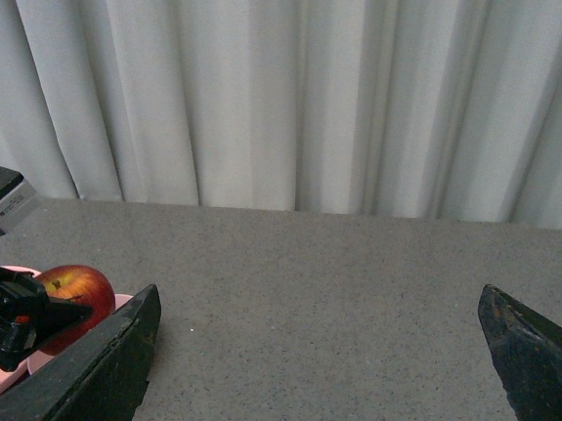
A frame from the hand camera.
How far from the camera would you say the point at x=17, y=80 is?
23.2 inches
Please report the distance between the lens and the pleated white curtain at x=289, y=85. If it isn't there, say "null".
22.9 inches
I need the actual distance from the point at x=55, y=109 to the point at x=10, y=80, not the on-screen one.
3.2 inches
